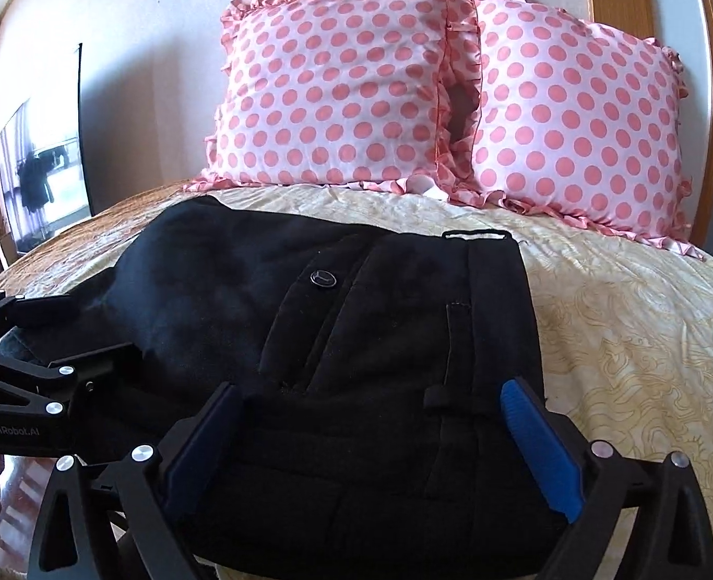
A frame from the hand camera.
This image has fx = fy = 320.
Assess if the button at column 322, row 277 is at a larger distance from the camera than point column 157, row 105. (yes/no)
no
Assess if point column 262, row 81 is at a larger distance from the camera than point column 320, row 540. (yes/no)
yes
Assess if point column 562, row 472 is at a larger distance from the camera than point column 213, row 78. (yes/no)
no
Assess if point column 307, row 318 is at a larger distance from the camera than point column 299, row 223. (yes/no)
no
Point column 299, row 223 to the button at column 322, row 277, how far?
The distance is about 8.1 centimetres.
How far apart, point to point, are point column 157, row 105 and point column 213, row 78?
Roughly 22.0 centimetres in a straight line.
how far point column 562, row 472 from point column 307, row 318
About 11.5 centimetres apart.
